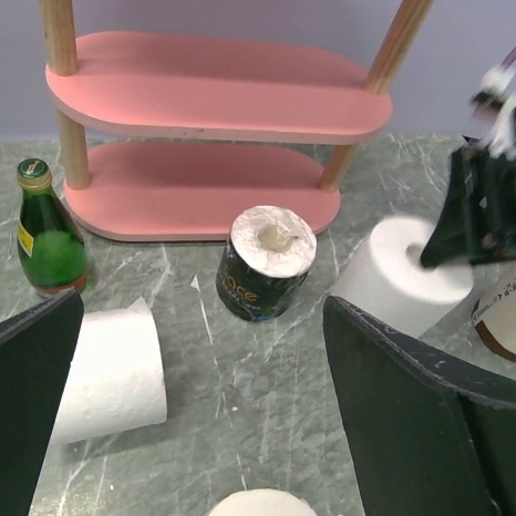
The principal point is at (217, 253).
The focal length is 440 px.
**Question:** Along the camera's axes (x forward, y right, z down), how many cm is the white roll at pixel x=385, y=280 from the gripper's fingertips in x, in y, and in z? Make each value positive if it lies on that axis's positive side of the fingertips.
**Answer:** 26.5, 16.7, 0.9

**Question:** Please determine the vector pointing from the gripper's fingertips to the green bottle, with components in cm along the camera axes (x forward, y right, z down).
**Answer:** 27.9, -16.0, -2.6

